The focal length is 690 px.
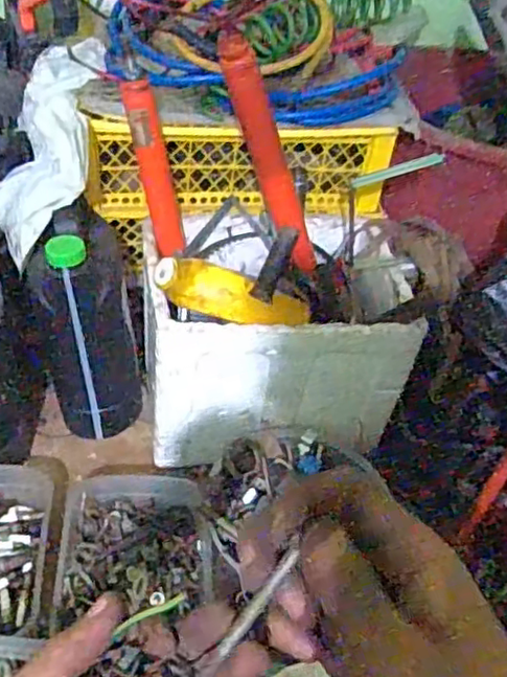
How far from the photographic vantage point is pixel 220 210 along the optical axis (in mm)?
949

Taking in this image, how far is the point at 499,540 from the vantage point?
2.775 feet

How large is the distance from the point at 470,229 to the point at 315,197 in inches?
8.54

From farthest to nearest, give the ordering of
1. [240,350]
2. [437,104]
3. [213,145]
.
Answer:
[437,104]
[213,145]
[240,350]

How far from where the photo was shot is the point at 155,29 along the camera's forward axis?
926 mm

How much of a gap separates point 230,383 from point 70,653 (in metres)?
0.619

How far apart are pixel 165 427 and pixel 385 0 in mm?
714

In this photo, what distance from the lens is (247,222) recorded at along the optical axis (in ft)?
3.103

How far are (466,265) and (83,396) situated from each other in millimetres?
559

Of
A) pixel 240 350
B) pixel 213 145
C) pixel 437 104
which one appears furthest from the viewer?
pixel 437 104

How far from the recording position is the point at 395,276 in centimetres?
90.7

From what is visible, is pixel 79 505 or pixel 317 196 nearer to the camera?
pixel 79 505

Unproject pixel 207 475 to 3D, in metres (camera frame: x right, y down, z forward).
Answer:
(-0.059, 0.175, 0.874)

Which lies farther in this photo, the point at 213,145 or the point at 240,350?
the point at 213,145

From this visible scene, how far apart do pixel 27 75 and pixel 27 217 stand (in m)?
0.238

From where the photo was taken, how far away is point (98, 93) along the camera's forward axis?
885mm

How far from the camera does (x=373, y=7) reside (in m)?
1.056

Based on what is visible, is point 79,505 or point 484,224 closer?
point 79,505

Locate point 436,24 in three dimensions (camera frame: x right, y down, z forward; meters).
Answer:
(0.298, -0.512, 1.147)

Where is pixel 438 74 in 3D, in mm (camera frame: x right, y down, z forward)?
(312, -446, 1188)

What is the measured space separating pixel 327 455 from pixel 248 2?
0.613 meters

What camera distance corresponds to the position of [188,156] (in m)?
0.914

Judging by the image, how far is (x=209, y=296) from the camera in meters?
0.791
